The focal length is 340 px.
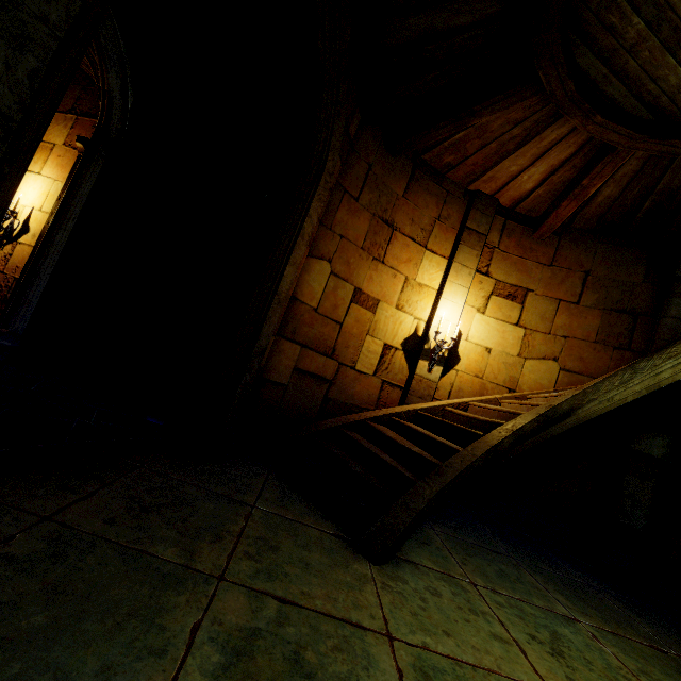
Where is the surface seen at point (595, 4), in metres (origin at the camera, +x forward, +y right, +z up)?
(3.12, 2.33, 3.07)

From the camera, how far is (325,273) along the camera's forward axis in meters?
5.35

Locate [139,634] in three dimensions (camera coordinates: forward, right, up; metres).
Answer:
(1.56, -0.92, -1.35)

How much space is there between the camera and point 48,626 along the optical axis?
1.45 m

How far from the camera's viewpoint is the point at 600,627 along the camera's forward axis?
3379mm

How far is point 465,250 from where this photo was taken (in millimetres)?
6391

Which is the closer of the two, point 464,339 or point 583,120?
point 583,120

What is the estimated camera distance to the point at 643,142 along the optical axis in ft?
13.1

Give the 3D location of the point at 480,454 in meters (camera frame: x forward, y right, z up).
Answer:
(3.56, 1.46, -1.20)

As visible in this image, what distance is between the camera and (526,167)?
557cm

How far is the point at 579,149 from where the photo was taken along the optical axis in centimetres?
491

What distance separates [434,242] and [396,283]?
1.15 meters

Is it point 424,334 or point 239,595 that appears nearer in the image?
point 239,595

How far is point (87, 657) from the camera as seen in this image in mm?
1388

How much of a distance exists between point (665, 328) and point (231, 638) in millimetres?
7188

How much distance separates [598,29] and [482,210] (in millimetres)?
3256

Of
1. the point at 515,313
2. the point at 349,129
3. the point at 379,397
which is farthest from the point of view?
the point at 515,313

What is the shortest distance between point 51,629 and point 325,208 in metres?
5.01

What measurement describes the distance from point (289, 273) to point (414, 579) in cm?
366

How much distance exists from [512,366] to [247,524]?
17.7 feet

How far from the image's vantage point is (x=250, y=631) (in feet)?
5.91

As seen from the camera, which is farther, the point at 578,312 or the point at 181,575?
the point at 578,312

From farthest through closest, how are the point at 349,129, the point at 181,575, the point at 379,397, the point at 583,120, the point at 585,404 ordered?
the point at 379,397 → the point at 349,129 → the point at 583,120 → the point at 585,404 → the point at 181,575
